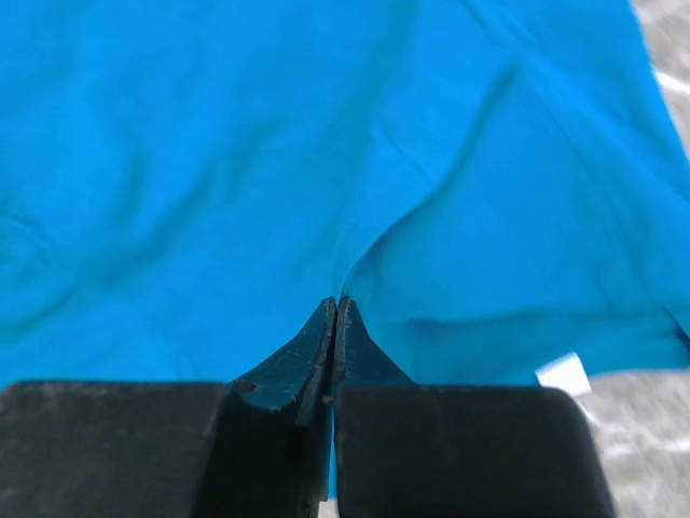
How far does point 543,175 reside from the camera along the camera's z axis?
22.9cm

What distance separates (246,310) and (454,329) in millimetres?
117

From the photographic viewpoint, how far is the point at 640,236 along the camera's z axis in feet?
0.74

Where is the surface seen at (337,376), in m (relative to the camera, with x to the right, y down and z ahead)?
(-0.003, 0.023, 0.084)

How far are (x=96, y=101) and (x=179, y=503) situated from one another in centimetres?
22.9

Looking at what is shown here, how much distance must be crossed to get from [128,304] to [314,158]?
12.4 cm

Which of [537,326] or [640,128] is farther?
[537,326]

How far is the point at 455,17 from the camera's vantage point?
205 millimetres

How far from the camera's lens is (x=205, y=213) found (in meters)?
0.22

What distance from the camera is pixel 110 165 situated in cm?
20.9

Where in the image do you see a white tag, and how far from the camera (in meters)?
(563, 372), 0.240 meters

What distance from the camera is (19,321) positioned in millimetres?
219

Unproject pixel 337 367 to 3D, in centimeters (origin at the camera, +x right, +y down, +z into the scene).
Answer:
(-0.3, 2.3, 8.8)

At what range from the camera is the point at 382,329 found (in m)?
0.24

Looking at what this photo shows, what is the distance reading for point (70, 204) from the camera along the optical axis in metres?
0.21

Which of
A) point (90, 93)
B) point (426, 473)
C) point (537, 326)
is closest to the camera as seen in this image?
point (426, 473)

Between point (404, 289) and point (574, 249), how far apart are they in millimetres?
98

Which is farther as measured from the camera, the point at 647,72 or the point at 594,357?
the point at 594,357

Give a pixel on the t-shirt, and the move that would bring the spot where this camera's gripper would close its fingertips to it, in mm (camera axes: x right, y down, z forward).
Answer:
[216,163], offset (-64, -65, 63)
